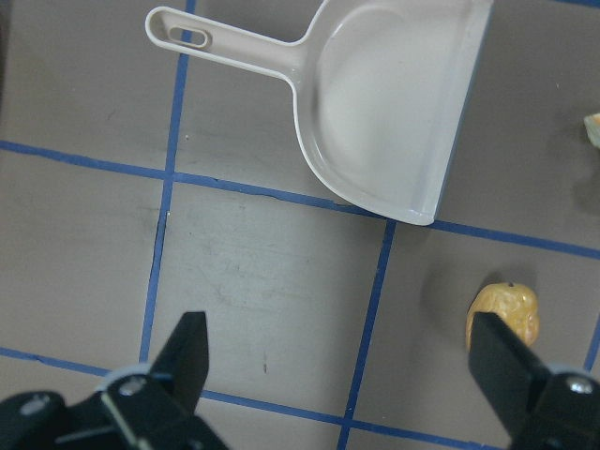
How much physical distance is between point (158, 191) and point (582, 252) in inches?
17.60

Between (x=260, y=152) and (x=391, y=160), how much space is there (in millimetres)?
136

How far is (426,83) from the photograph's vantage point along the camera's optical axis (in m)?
0.441

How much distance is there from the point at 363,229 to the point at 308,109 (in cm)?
13.7

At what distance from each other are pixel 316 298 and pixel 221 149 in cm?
18.6

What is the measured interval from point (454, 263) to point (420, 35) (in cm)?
23.6

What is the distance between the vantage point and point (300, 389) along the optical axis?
1.531 ft

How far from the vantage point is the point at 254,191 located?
45.5 cm

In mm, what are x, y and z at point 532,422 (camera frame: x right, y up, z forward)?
(48, -42, 91)

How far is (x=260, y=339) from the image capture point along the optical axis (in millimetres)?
464

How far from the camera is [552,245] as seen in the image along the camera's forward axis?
44.8cm

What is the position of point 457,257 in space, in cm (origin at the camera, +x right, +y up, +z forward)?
(15.9, -3.5, 45.2)

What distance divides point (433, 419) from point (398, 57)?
1.255ft

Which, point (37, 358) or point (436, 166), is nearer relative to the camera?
point (436, 166)

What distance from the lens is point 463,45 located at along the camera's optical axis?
0.431m

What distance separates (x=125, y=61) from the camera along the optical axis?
0.450 meters

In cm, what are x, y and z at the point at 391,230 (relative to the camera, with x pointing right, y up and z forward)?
(9.1, -0.7, 45.3)

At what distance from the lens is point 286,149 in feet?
1.481

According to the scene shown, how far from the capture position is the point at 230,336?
0.465m
